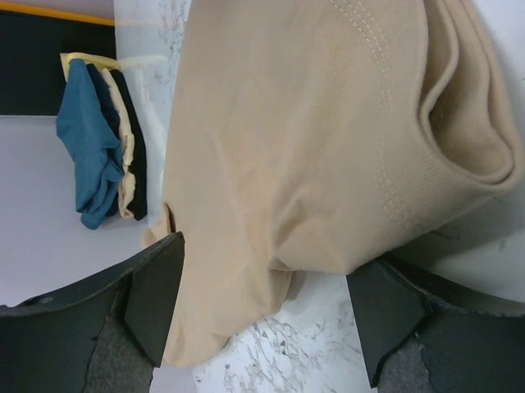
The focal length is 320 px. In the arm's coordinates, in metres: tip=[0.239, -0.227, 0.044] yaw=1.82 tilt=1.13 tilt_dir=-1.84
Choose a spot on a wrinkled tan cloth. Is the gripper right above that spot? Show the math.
Wrinkled tan cloth: at (341, 126)
Going straight down, the gripper lands at: (303, 226)
Offset right in the picture ≈ 0.012 m
Offset up in the picture ≈ 0.051 m
Picture right, in the arm's axes = (cos(yaw), sin(yaw)) = (cos(1.82), sin(1.82)) = (-0.247, 0.969)
Picture up, in the arm's axes = (-sin(yaw), cos(yaw)) = (-0.969, -0.247)
Move = offset right · picture right + offset up · picture up = 0.012 · (-0.247, 0.969) + 0.051 · (-0.969, -0.247) = (-0.052, -0.001) m
Goal = tip + move = (0.239, -0.227) + (-0.052, -0.001) = (0.187, -0.228) m
Length of the move = √((-0.052)² + (-0.001)²) = 0.052 m
Lined up (within 0.02 m)? 0.052 ≥ 0.02, so no
